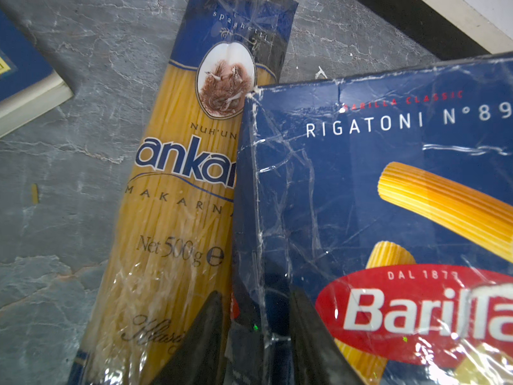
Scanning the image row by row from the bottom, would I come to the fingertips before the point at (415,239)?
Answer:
Yes.
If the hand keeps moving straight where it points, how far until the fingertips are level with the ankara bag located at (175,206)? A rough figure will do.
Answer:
Roughly 4 centimeters ahead of the tips.
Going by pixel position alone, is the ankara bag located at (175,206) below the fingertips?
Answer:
No.
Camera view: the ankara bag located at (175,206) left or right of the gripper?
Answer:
Going by the photo, left.
